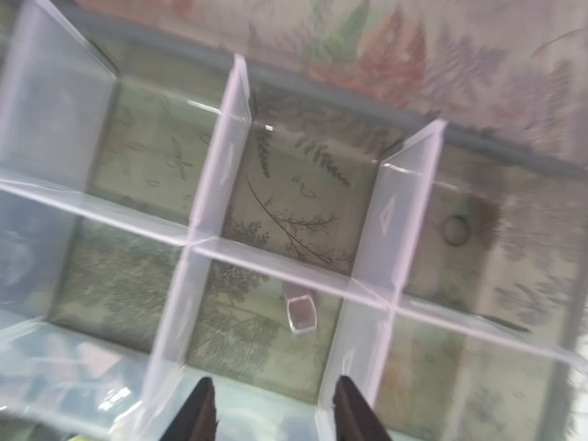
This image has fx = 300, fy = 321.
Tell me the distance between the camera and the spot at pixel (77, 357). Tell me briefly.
Depth: 12.7 cm.

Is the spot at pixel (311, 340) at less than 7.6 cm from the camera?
no

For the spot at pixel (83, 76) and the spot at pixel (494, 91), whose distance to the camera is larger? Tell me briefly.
Looks like the spot at pixel (494, 91).

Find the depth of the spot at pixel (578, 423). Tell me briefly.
17.2 cm, roughly.

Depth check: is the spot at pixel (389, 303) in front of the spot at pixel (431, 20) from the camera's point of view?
yes

